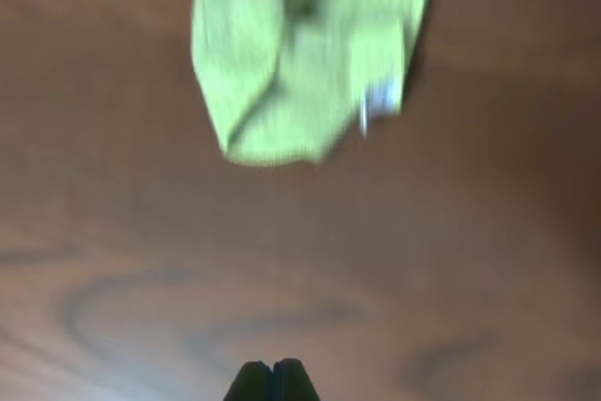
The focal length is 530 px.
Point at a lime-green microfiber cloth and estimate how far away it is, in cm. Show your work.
Position in the image: (303, 27)
Opposite edges: (192, 40), (415, 40)
Size in pixels = 415 − 192 = 223 px
True size ≈ 15.6 cm
Distance from the camera = focal length × true size / size in pixels = 530 × 15.6 / 223 = 37.1 cm
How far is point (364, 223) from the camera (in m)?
0.352
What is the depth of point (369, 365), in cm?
33.0
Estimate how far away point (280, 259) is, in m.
0.354
